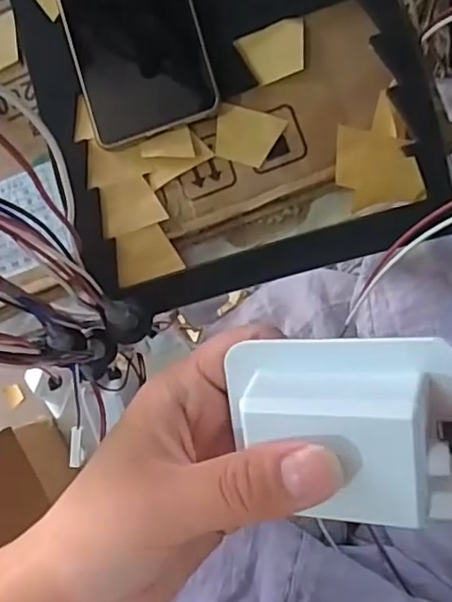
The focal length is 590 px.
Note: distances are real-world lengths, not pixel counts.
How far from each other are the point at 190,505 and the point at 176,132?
24.1 centimetres

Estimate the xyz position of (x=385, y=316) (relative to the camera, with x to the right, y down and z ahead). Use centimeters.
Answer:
(10.2, 1.0, 39.2)

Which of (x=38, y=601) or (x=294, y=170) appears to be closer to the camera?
(x=38, y=601)

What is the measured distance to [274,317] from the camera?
46.1 centimetres

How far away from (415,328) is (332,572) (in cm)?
15.3

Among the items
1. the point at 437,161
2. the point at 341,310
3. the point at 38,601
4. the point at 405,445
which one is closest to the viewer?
the point at 405,445

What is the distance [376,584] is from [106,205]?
0.878 feet

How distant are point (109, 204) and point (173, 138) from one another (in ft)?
0.181

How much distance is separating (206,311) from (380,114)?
29.0cm

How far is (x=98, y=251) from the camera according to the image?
14.10 inches

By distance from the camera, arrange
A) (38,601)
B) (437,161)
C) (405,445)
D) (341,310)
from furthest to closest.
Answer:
(341,310) → (437,161) → (38,601) → (405,445)

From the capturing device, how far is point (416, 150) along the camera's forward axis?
333 mm

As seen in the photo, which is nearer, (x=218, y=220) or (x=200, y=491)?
(x=200, y=491)

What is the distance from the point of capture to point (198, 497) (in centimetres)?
18.0

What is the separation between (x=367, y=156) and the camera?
13.03 inches

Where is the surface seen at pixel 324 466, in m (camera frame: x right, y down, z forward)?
(0.028, 0.048, 0.174)

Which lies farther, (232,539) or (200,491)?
(232,539)

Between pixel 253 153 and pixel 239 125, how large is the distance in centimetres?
1.9

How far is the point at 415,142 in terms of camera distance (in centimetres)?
33.3

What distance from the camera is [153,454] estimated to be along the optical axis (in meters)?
0.203

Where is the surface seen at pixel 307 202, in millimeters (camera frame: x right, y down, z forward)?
(48, -59, 359)

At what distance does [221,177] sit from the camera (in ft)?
1.172

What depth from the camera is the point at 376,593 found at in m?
0.328
